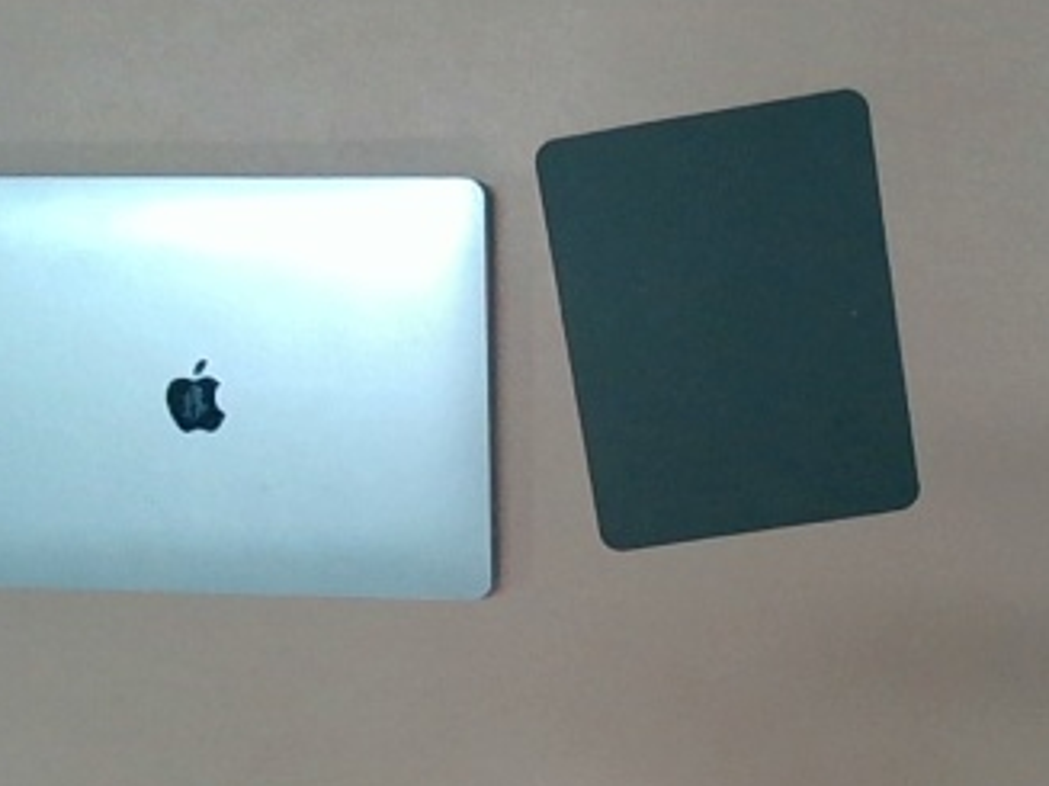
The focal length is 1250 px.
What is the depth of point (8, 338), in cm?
63.2
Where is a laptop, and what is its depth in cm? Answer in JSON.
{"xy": [187, 383], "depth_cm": 63.2}
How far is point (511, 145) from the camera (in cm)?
60.8
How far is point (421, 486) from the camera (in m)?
0.63
